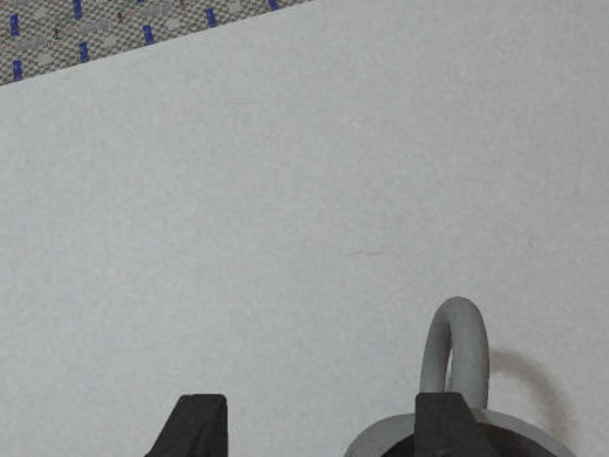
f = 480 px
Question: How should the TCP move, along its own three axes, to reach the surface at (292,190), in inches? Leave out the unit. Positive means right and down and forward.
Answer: -0.6, -1.6, 6.1

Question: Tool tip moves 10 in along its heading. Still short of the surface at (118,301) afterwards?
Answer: no

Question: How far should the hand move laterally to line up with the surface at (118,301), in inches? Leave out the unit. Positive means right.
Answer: -3.9

